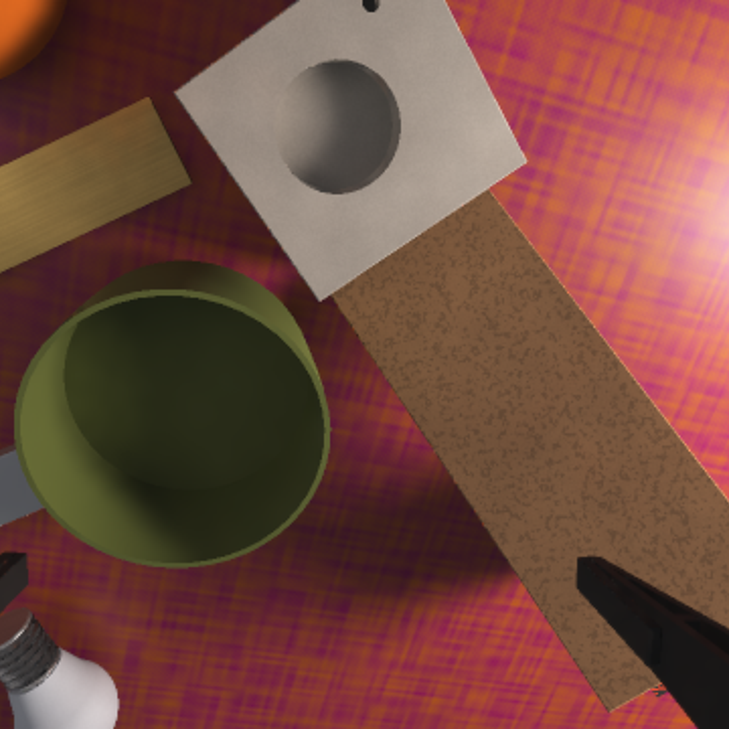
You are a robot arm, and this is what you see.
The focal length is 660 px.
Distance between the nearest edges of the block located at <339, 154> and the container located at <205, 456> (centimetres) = 1.5 centimetres
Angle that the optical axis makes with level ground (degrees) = 67 deg
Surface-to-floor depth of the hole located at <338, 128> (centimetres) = 1.3 centimetres
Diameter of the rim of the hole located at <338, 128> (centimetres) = 3.9 centimetres
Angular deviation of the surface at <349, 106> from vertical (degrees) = 90 deg
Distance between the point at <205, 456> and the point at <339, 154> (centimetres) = 14.3 centimetres
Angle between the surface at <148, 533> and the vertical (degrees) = 2 deg
